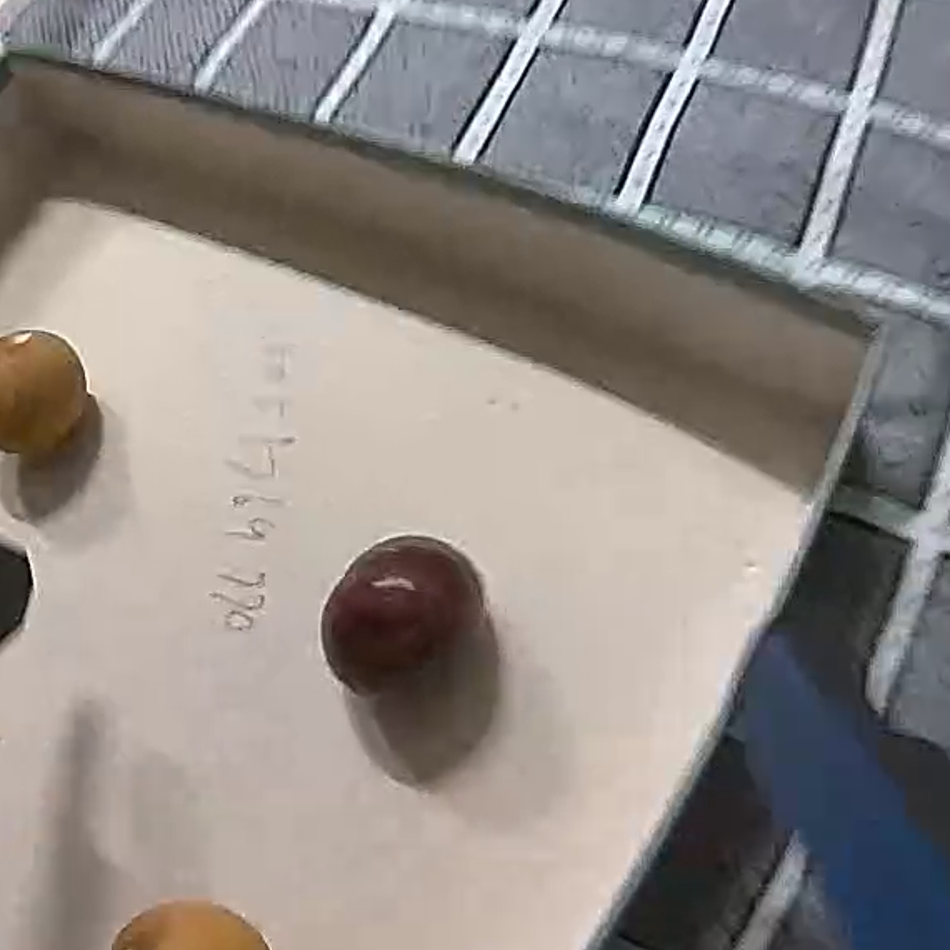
Query: How far from the camera would you say the dark fruit at (404,604) is? Roughly is fine.
Result: about 154 mm
Query: Looking at the dark fruit at (404,604), how wide is it? Roughly is fine.
Result: about 28 mm
